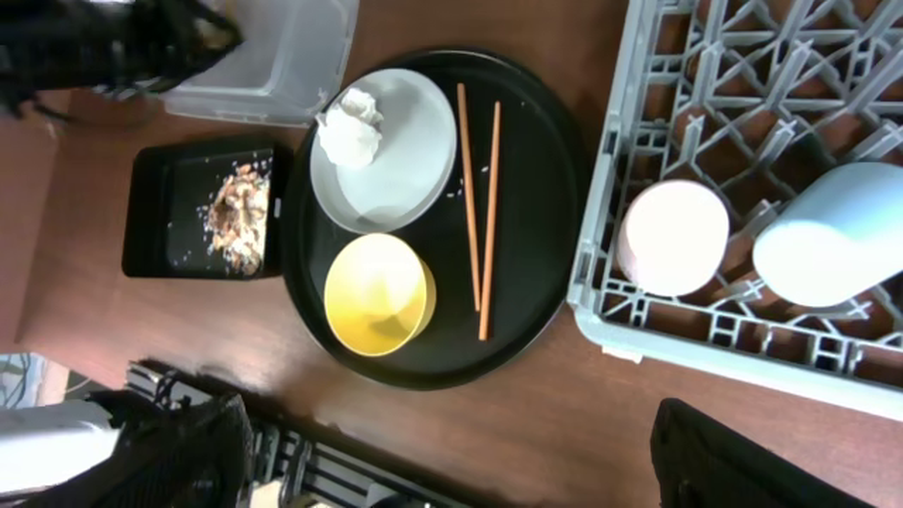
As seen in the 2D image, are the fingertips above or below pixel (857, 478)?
Above.
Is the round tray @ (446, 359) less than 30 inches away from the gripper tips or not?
Yes.
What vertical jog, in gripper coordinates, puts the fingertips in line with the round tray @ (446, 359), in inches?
Down: 8.7 inches.
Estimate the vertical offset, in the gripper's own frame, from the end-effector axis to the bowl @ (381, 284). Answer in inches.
Down: 6.5 inches.
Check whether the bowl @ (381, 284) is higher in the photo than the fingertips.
Yes.
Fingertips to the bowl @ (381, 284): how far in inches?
About 16.0 inches.
